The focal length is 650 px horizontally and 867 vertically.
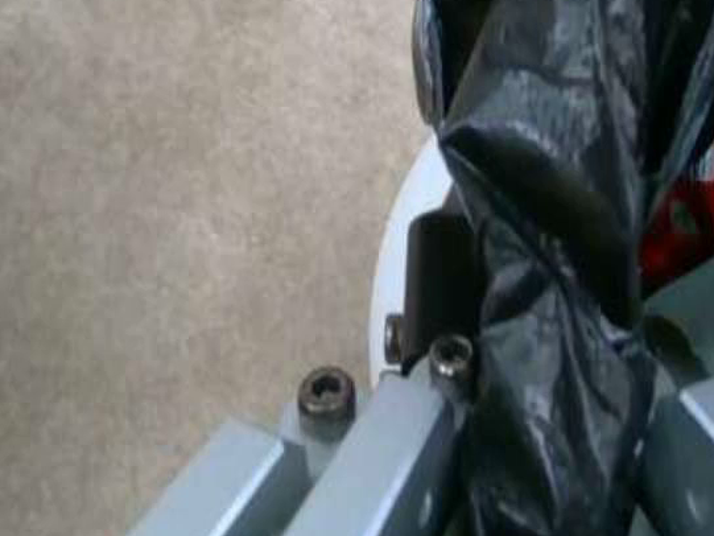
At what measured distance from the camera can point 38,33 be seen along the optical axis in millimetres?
483

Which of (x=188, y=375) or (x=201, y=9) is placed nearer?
(x=188, y=375)

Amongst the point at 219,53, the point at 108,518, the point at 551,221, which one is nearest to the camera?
the point at 551,221

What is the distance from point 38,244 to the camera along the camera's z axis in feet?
1.46

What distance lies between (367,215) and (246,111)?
110 millimetres

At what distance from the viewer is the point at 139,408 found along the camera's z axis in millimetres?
431

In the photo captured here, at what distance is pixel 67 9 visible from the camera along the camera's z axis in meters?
0.49

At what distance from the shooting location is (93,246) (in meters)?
0.45

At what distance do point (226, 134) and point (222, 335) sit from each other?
4.55 inches

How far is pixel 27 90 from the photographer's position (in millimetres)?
470

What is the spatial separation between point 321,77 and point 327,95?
13 mm

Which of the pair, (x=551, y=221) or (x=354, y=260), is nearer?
(x=551, y=221)

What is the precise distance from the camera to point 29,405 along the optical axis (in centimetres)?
41.9

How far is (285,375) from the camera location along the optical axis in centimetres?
45.4

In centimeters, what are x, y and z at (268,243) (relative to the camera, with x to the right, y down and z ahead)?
(-6.2, -1.4, 47.6)

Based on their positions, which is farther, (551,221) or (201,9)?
(201,9)

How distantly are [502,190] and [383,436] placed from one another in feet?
0.10

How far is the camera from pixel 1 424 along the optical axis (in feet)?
1.36

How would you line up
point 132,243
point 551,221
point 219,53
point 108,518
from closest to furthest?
1. point 551,221
2. point 108,518
3. point 132,243
4. point 219,53

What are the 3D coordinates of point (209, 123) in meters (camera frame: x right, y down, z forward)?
(-0.108, -0.081, 0.490)

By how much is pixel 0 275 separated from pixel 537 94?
0.42 m

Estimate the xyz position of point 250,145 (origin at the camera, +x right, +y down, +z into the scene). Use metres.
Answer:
(-0.078, -0.069, 0.492)

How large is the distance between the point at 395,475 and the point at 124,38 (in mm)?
473
